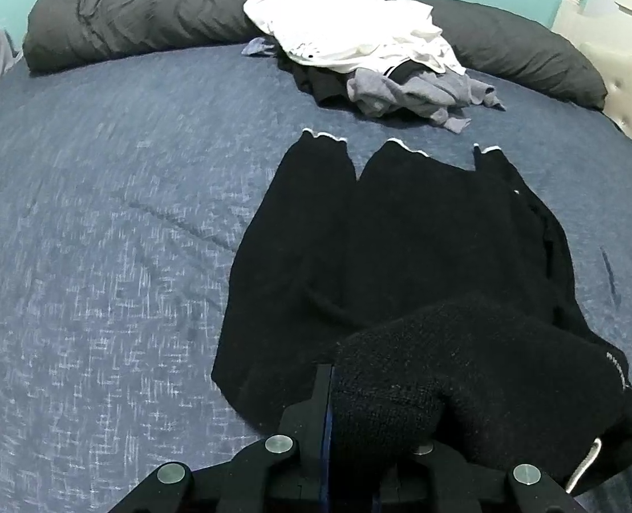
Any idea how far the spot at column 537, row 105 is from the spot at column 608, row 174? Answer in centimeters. 30.6 cm
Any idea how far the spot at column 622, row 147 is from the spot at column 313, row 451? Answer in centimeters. 120.3 cm
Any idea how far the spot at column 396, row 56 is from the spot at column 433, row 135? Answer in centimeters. 15.4 cm
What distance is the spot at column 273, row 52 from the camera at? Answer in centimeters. 67.8 cm
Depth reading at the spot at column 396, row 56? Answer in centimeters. 51.9 cm
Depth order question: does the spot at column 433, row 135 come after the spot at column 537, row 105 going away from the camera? no
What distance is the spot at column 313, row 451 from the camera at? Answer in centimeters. 7.2 cm
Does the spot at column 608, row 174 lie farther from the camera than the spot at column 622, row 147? no
